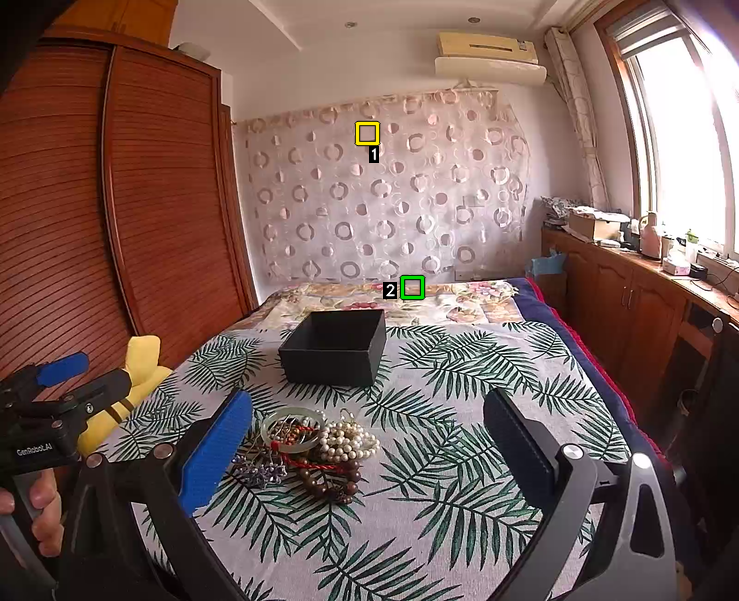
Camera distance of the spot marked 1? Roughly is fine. ~1.9 m.
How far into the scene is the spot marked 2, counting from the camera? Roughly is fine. ~1.6 m.
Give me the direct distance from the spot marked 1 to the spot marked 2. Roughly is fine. ~1.3 m.
